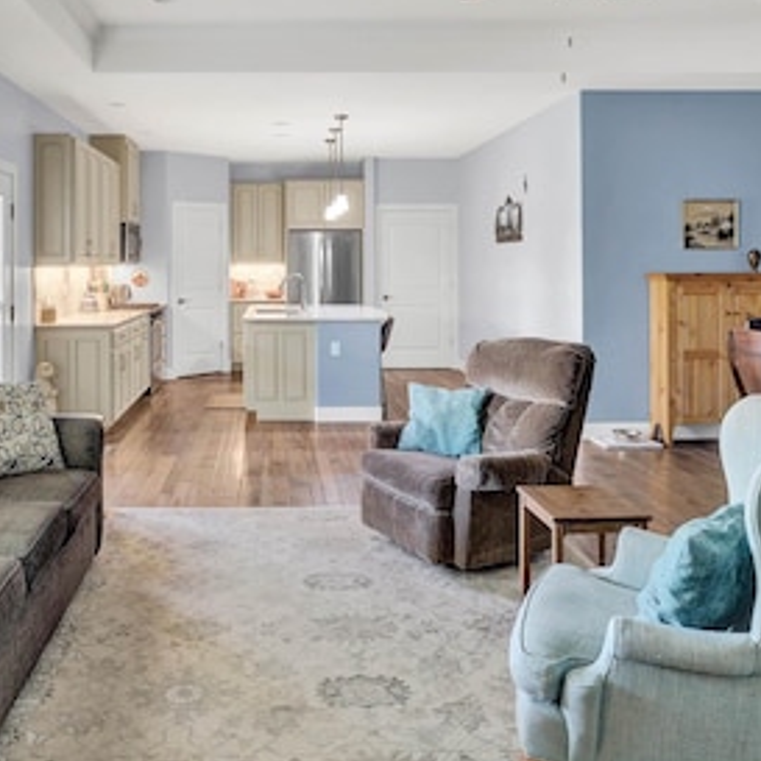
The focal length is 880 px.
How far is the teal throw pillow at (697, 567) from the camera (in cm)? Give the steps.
Edges: (725, 504), (725, 632)
Real size ~ 27.3 cm
Size in pixels = 632 - 504 = 128 px
Depth = focal length * real size / size in pixels = 880 * 27.3 / 128 = 187.7 cm
